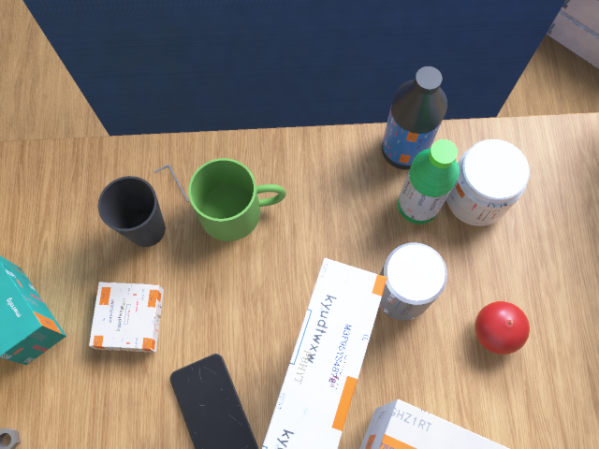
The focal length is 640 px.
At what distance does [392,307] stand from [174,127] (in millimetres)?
910

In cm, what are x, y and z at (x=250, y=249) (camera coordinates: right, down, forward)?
(-6.6, 3.3, 86.0)

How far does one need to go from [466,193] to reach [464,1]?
489mm

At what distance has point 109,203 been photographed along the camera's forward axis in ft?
2.62

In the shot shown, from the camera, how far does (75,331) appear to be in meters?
0.83

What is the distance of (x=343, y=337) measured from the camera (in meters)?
0.52

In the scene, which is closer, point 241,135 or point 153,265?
point 153,265

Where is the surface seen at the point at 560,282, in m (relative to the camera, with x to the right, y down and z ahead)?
(0.344, 0.077, 0.842)

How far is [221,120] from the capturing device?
1494 millimetres

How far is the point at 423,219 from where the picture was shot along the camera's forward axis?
0.85m

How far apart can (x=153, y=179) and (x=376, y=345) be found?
381mm

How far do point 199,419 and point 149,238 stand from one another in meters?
0.24

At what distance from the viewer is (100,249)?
861 millimetres

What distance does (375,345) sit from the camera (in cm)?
81.8

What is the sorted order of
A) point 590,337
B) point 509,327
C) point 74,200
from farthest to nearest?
point 74,200 > point 590,337 > point 509,327

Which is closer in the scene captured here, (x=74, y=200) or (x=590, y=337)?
(x=590, y=337)

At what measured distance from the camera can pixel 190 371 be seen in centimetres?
80.1
